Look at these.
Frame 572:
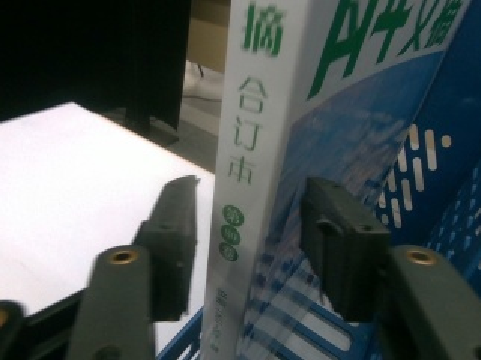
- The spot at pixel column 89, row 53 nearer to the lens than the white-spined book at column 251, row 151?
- no
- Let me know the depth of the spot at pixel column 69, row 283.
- approximately 0.244 meters
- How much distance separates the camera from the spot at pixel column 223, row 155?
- approximately 0.083 meters
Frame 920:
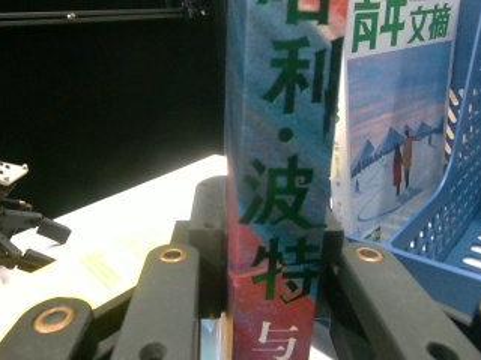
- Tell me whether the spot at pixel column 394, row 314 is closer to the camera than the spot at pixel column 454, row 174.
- yes
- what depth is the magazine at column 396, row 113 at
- approximately 0.311 meters
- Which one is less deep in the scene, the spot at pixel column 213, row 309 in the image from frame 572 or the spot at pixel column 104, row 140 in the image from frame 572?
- the spot at pixel column 213, row 309 in the image from frame 572
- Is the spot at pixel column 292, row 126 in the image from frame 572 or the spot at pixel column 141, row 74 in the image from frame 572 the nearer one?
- the spot at pixel column 292, row 126 in the image from frame 572
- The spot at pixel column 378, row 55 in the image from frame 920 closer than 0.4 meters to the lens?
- yes
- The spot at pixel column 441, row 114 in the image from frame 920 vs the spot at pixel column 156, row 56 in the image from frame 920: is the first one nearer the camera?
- yes
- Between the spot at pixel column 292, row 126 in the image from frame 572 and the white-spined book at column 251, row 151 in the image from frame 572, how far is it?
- approximately 0.011 meters
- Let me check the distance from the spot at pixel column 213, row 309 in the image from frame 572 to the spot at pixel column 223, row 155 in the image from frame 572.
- approximately 0.048 meters
